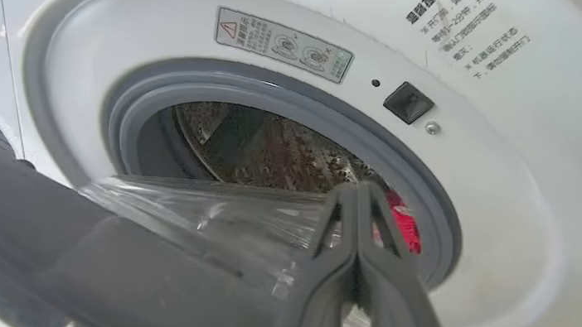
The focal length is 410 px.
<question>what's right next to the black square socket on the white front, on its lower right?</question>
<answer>a small round screw head</answer>
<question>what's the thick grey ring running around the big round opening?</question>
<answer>It's the rubber door seal of a front-loading washing machine.</answer>
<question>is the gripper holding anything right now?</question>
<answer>Nothing can be clearly seen held in its dark jaws.</answer>
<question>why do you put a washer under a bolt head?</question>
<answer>It spreads the clamping load and protects the surface underneath.</answer>
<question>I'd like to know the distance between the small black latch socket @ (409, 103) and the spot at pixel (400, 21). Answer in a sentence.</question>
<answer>The straight-line distance between the small black latch socket @ (409, 103) and the spot at pixel (400, 21) is 0.065 m.</answer>
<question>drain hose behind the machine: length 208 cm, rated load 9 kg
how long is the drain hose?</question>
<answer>208 cm</answer>
